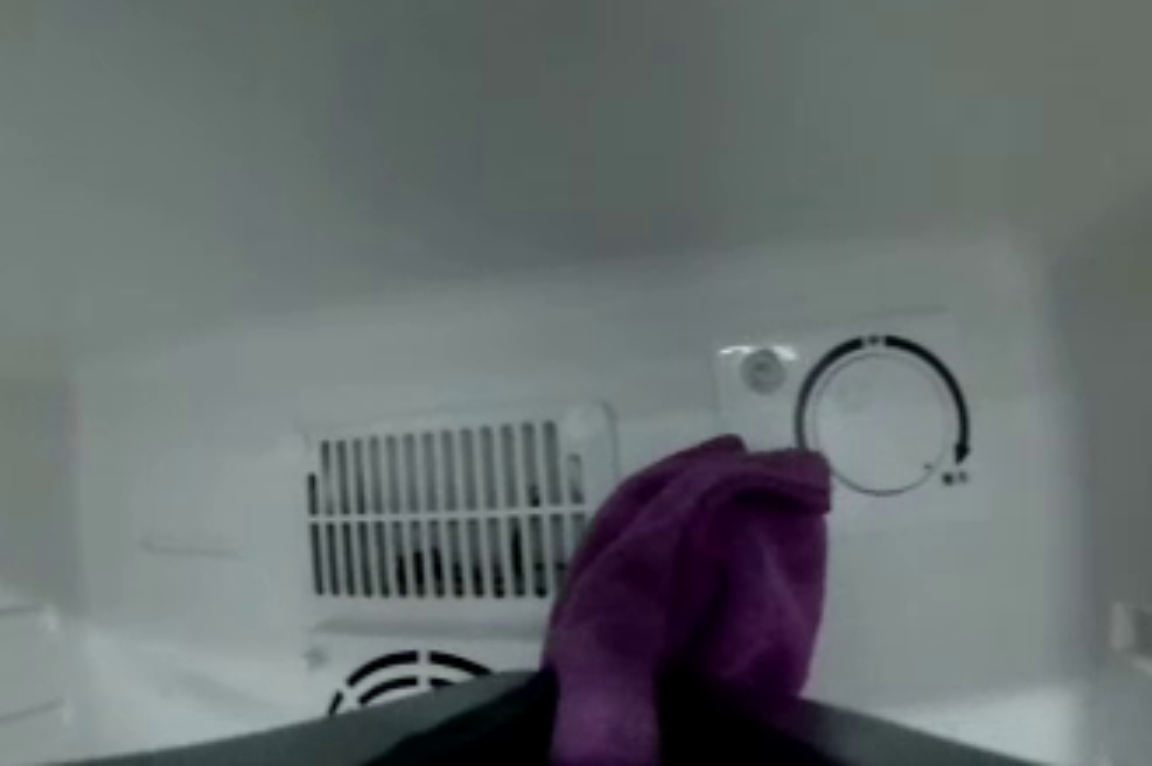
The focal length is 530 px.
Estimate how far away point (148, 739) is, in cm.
13.9
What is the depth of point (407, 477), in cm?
13.0
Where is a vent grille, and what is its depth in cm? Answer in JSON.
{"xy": [537, 487], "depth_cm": 12.4}
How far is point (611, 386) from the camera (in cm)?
12.3
